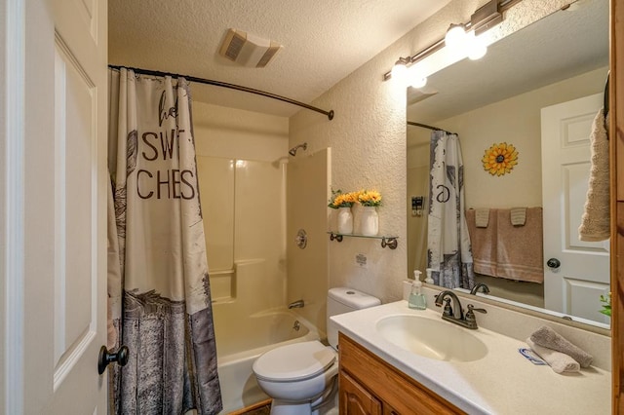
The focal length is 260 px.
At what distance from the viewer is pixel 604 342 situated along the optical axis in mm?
796

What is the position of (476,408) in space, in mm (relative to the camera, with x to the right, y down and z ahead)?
(409, 501, 651)

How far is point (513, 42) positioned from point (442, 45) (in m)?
0.30

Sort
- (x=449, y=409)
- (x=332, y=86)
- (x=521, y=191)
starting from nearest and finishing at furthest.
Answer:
(x=449, y=409) < (x=521, y=191) < (x=332, y=86)

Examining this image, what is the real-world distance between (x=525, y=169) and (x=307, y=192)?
164 cm

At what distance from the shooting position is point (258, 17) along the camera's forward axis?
135 centimetres

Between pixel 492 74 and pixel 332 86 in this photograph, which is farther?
pixel 332 86

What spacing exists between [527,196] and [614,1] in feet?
2.29

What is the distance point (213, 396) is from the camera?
5.11 ft

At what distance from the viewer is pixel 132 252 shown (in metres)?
1.43

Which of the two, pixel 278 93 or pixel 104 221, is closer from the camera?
pixel 104 221

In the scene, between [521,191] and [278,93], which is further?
[278,93]

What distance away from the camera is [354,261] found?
1846 mm

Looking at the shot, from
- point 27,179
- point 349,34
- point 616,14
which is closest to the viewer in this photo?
point 27,179

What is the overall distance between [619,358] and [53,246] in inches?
40.1

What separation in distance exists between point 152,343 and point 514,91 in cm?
215

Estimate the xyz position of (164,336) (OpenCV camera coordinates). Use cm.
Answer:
(-85, 74, 150)

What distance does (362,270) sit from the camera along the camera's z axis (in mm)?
1770

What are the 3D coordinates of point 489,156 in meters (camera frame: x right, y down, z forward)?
(0.78, -0.22, 1.14)

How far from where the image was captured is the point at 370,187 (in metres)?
1.73

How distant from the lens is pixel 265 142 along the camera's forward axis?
108 inches

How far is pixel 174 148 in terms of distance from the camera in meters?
1.55

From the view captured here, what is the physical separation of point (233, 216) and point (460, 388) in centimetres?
223
